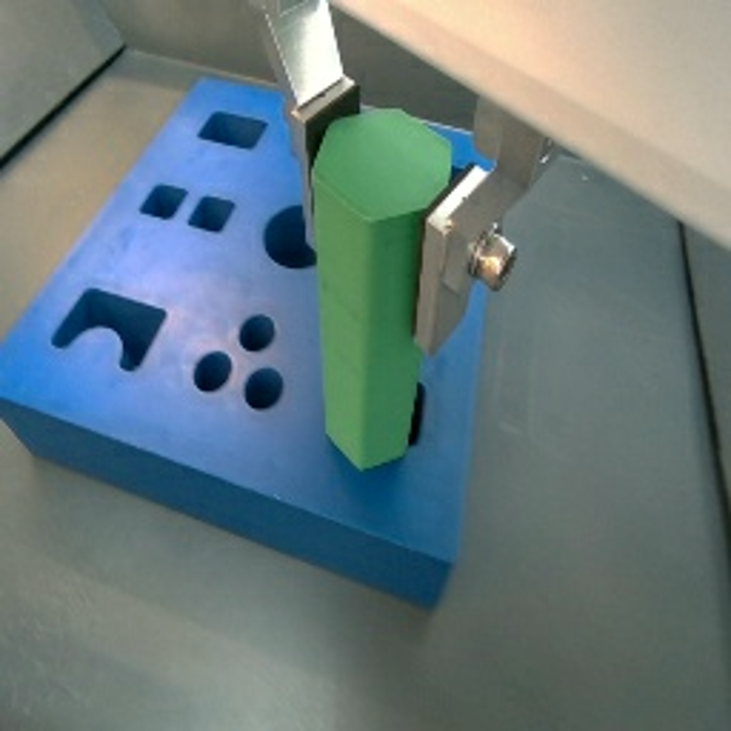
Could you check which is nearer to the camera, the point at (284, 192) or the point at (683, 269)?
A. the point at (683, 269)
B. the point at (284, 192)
B.
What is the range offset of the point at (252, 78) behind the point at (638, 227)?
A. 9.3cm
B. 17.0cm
A.
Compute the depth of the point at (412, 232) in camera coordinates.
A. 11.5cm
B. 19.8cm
A.
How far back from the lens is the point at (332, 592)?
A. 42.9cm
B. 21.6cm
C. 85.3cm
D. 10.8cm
B.
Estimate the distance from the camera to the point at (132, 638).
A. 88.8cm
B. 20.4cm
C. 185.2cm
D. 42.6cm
B.
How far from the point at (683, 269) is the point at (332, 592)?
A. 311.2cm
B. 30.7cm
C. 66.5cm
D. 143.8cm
B.
